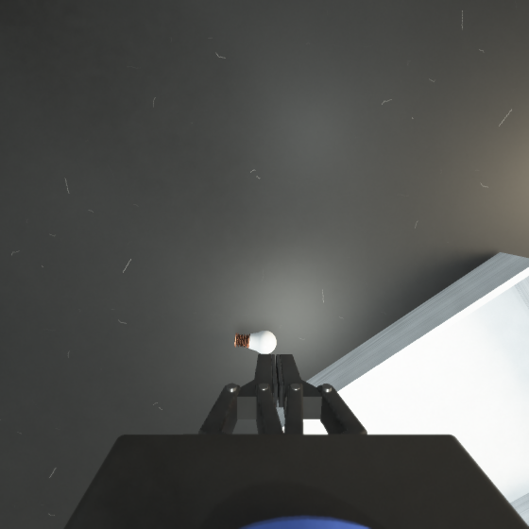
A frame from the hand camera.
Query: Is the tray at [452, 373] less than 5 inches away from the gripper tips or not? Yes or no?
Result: No.
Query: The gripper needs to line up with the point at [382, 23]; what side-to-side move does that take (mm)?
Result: Right 77 millimeters.
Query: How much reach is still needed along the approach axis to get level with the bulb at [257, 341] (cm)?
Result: 5.9 centimeters.
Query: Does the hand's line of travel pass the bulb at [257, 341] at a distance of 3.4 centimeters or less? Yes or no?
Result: Yes.
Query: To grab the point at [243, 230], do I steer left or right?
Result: Left.
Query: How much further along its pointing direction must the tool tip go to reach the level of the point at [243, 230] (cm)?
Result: 7.7 centimeters.
